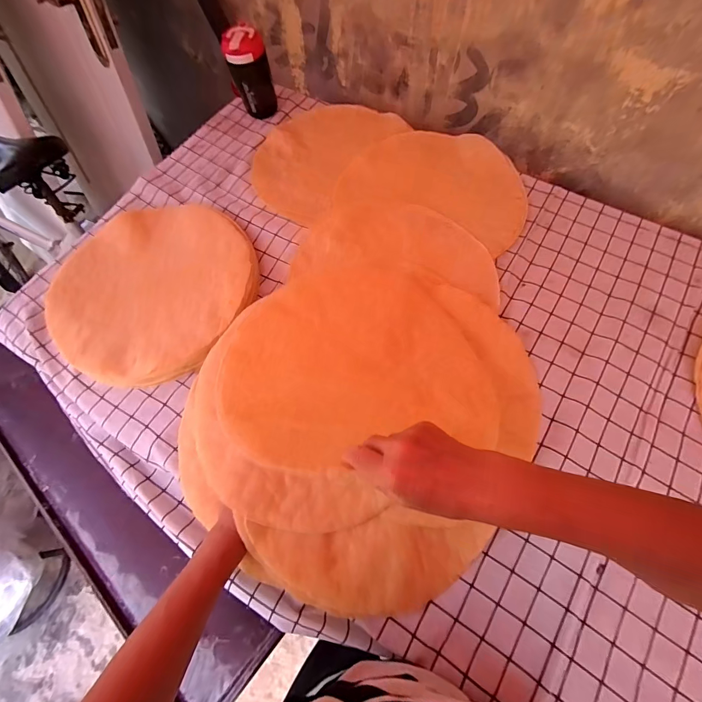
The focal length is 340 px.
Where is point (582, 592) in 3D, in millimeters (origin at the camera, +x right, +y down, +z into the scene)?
(284, 296, 419)

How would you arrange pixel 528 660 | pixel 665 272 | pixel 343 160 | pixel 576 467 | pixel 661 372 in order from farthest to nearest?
pixel 343 160, pixel 665 272, pixel 661 372, pixel 576 467, pixel 528 660

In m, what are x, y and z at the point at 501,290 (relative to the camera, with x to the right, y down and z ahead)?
(0.259, -0.105, 0.588)

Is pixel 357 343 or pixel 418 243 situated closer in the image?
pixel 357 343

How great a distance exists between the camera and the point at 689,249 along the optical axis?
1.933 feet

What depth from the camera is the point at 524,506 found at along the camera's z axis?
25.5 cm

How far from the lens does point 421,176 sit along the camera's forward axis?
682mm

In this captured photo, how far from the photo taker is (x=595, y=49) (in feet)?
1.85

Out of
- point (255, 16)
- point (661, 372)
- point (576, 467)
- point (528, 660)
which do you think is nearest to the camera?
point (528, 660)

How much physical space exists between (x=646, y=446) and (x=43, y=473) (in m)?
0.92

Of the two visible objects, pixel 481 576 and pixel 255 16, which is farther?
pixel 255 16

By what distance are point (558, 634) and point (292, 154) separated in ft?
2.99

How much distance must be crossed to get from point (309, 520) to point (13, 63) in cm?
173.6

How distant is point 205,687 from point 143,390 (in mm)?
421

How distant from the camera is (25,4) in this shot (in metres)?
0.90

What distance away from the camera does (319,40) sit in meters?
0.84

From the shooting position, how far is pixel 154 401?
0.56m

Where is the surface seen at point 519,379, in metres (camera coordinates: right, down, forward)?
(0.248, 0.042, 0.503)

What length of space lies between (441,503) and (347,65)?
39.90 inches

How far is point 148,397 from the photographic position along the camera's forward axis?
0.56 metres

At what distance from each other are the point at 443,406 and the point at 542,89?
653 millimetres

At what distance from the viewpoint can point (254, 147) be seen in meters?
0.76
